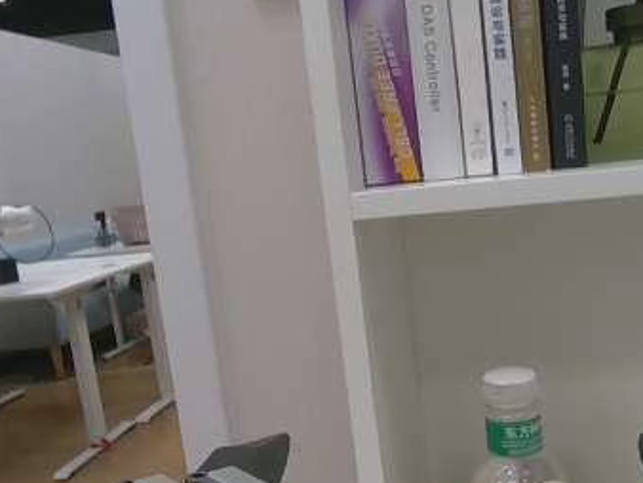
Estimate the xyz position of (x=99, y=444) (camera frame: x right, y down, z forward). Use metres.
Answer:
(-0.904, 0.841, 3.203)

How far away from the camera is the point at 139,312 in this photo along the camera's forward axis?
504.6 cm

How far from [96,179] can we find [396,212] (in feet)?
16.849

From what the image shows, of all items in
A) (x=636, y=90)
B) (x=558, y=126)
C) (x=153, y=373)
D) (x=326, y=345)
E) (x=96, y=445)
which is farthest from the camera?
(x=153, y=373)

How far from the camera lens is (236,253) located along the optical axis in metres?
0.780

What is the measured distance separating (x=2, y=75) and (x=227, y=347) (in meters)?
4.582

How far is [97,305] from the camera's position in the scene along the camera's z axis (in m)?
4.758

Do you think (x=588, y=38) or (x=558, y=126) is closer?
(x=558, y=126)

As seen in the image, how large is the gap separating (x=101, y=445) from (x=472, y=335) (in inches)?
110.03

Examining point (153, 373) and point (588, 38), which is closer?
point (588, 38)

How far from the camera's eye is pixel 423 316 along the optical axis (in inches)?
28.89

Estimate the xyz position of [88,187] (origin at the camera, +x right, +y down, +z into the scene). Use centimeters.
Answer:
(-153.4, -35.4, 528.0)

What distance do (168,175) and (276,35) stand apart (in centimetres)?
17.6

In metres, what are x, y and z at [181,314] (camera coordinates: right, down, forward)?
(-0.141, 0.076, 0.793)

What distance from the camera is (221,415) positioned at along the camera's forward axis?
0.796 meters

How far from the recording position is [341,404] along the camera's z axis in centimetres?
77.3

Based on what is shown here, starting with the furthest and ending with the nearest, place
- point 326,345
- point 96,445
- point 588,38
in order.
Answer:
1. point 96,445
2. point 326,345
3. point 588,38

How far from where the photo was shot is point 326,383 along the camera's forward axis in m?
0.774

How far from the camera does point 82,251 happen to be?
4386 millimetres

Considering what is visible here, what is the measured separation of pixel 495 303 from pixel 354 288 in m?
0.263

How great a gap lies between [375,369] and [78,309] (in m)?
2.791

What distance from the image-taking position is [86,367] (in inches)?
122.33

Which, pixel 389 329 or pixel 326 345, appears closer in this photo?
pixel 389 329
